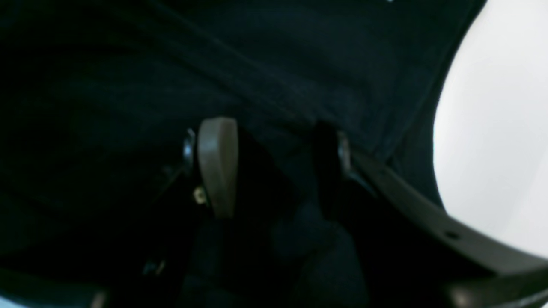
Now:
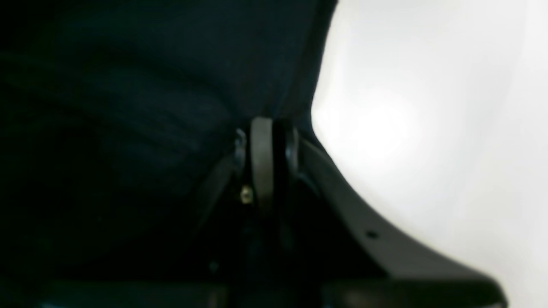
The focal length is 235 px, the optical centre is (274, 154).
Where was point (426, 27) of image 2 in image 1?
[523, 36]
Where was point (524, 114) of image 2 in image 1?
out of view
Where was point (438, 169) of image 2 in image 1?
[513, 160]
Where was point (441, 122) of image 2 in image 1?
[522, 120]
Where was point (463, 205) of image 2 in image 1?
[527, 195]
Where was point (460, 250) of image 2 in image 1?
[518, 235]
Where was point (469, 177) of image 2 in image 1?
[536, 171]
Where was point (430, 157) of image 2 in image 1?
[509, 149]
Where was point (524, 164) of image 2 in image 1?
out of view
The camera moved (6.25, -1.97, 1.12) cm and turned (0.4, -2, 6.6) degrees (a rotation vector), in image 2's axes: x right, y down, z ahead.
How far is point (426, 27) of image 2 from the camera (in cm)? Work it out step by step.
In image 1: (523, 36)
Lens distortion: too large to triangulate
Estimated depth: about 11.4 cm
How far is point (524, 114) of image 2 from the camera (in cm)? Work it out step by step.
In image 1: out of view, so can't triangulate
Estimated depth: about 12.3 cm
